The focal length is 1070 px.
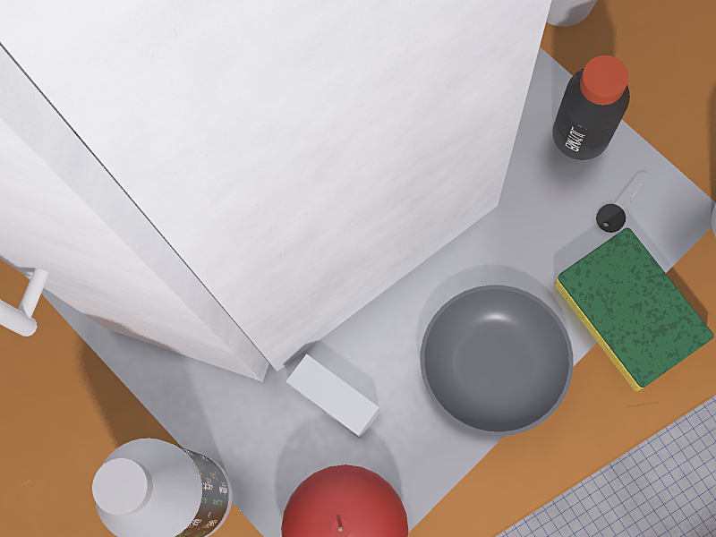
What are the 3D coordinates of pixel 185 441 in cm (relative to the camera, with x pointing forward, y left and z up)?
(76.6, 12.3, -12.4)

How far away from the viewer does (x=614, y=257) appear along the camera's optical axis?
757mm

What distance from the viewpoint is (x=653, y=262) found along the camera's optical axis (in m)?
0.755

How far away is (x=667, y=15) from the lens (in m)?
0.827

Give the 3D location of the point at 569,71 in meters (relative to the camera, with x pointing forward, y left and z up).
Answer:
(0.820, -0.162, 0.151)

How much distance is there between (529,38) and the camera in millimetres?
515

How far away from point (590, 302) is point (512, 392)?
8.4 cm

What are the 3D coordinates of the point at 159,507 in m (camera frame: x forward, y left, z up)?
(0.603, 0.112, -0.134)

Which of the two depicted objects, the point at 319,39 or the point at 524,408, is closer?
the point at 319,39

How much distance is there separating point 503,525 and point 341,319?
18.3 centimetres

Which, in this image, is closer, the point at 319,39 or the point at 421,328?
the point at 319,39

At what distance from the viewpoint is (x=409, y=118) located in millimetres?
497

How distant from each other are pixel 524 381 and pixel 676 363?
0.345ft

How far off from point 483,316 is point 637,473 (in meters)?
0.718

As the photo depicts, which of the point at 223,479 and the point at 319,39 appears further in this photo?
the point at 223,479

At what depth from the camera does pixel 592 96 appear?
2.328 feet

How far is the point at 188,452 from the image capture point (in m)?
0.666

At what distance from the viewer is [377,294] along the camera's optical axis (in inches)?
30.74

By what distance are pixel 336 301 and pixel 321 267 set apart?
3.89 inches

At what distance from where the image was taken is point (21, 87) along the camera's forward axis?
285 mm

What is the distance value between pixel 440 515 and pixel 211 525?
15.9 centimetres
